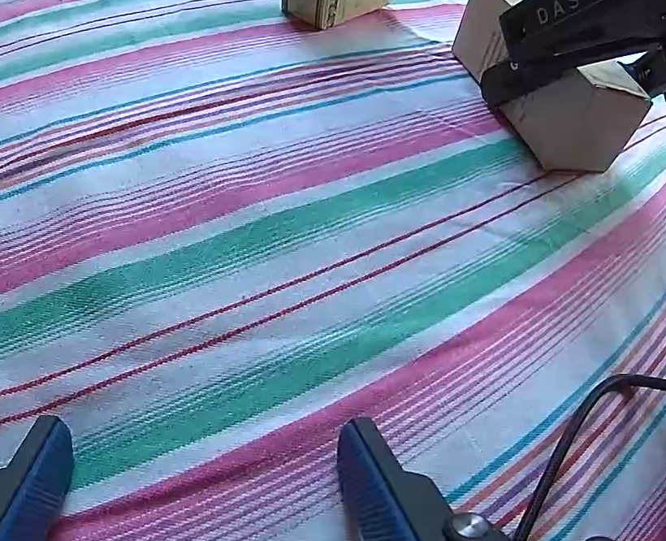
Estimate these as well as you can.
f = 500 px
(1) does the point at (118, 313) exceed 7 centimetres in distance from the camera
Return a boolean.
Solution: true
(2) Depth-wise, which is further back, the point at (477, 83) or the point at (184, 242)?
Solution: point at (477, 83)
(3) Okay, the point at (523, 452) versus the point at (259, 530): which one's closer to the camera?
Solution: point at (259, 530)
